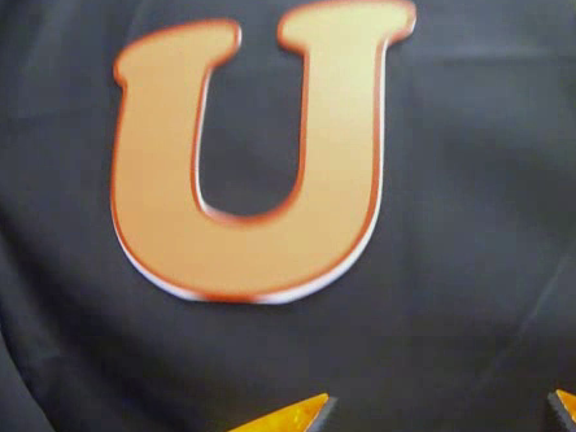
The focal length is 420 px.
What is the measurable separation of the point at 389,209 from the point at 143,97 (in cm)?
32.0

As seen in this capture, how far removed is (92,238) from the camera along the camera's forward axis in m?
0.458

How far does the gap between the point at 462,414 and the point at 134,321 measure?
0.356 meters

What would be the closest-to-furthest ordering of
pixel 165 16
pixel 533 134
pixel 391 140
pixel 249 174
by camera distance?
pixel 533 134, pixel 391 140, pixel 249 174, pixel 165 16

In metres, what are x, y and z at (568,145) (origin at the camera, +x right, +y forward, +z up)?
(0.213, 0.265, 0.067)

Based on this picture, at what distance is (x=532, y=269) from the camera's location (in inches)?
10.74

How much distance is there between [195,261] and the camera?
398 mm

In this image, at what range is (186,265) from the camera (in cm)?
40.2

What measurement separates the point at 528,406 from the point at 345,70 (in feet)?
1.232

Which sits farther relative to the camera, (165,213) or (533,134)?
(165,213)

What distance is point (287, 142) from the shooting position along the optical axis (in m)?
0.368

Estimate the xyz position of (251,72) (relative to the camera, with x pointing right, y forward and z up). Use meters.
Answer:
(-0.046, 0.391, 0.158)

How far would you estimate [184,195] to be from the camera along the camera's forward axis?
40.8 cm

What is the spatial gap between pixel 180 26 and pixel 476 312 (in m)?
0.467

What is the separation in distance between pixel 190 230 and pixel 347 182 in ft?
0.541

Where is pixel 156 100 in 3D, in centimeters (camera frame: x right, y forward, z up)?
(-15.8, 43.7, 14.1)

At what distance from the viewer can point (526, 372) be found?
274 mm

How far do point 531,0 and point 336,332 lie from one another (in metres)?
0.384

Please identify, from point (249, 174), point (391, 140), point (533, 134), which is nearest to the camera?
point (533, 134)

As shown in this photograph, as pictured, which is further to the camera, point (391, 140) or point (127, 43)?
point (127, 43)

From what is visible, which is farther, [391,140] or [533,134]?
[391,140]

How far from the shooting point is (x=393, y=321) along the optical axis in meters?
0.320

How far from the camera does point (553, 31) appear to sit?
274mm
